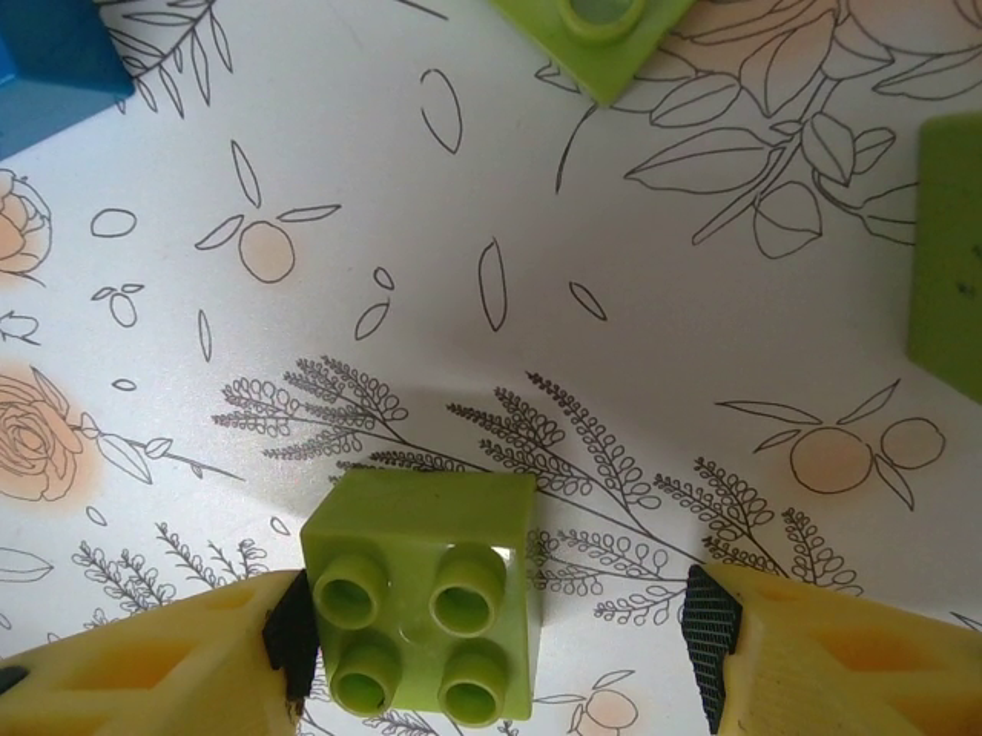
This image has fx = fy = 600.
If this image were displayed mirrored, would the green brick at (945, 302) show up on the left or right half?
left

If this photo were cut into a left photo and a right photo, which one, right or left, would the blue brick at (63, 72) mostly be missing from?
right

If every pixel's x is replaced by image width minus x, does the square lime brick at (602, 39) then sit to the right or left of the green brick at (945, 302)?
right

